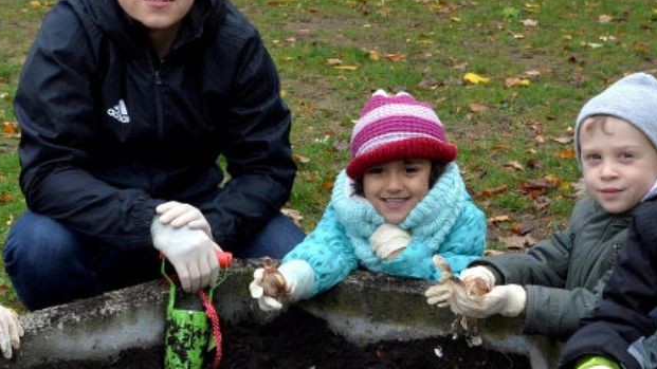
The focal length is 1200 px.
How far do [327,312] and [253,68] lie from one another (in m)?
0.76

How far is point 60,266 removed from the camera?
3465 millimetres

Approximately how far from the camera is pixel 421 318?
10.5 feet

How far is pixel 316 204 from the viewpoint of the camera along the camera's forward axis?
17.6 feet

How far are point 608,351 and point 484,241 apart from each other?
38.1 inches

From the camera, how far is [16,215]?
17.1ft

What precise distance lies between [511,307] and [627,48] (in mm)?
6001

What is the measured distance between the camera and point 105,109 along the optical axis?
3.41m

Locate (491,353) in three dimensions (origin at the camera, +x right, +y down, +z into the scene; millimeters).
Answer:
(420, 437, 3120)

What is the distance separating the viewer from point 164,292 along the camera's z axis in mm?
3185

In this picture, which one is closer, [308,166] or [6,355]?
[6,355]

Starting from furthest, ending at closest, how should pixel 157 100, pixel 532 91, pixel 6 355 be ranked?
1. pixel 532 91
2. pixel 157 100
3. pixel 6 355

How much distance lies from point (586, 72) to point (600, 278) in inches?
198

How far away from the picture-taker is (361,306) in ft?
10.7

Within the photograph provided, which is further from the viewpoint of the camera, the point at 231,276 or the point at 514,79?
the point at 514,79

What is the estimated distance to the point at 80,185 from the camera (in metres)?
3.32

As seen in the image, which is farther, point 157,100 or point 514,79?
point 514,79

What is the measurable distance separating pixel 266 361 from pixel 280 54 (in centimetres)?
534

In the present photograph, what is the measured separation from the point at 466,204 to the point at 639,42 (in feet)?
18.7

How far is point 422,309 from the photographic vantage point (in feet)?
10.5

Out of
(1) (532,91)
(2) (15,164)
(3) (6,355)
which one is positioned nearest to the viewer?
(3) (6,355)

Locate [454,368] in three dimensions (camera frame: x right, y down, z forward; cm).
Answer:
(32, 47, 311)

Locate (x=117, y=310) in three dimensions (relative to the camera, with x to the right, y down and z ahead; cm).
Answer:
(-55, 33, 314)
